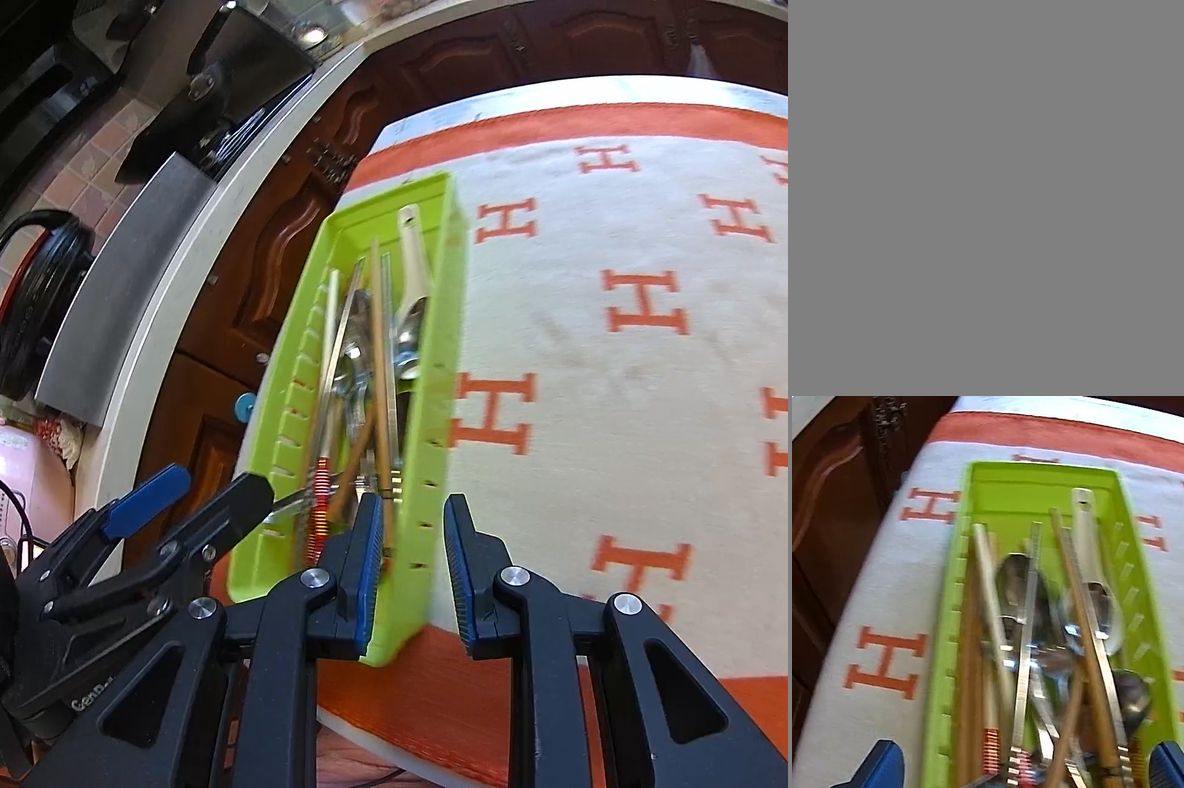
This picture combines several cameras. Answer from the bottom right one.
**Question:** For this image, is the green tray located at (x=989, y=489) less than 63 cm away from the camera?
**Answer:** yes

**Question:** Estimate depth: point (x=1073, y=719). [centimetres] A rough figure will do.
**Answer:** Roughly 18 cm from the viewpoint.

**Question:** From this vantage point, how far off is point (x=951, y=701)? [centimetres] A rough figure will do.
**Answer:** 19 cm from the camera.

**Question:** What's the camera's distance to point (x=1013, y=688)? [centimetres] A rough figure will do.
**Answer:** That's 21 cm.

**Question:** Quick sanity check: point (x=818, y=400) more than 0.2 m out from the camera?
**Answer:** yes

